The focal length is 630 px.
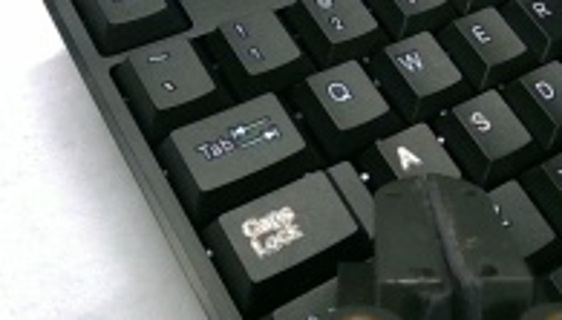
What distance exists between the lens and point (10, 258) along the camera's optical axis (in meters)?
0.128

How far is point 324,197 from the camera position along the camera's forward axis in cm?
11.5

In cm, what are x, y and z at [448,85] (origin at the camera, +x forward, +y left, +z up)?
(12.9, -3.5, 1.6)

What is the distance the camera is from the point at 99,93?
128 mm

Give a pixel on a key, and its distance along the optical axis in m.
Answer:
[407,154], 0.120 m

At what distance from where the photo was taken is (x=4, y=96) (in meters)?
0.146

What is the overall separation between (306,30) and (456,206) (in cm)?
6.4

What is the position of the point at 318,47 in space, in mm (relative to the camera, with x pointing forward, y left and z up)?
(134, -8, 24)

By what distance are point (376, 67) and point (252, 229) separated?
1.83 inches

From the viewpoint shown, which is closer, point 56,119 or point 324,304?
point 324,304

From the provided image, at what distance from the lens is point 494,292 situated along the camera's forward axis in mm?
69

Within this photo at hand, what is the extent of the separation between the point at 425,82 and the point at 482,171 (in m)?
0.022

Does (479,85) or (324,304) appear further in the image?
(479,85)

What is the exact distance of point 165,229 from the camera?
11.5 centimetres

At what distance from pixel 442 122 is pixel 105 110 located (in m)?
0.067

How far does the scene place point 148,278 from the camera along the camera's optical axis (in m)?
0.127

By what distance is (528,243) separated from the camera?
113 millimetres

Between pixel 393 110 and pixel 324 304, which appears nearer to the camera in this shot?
pixel 324 304
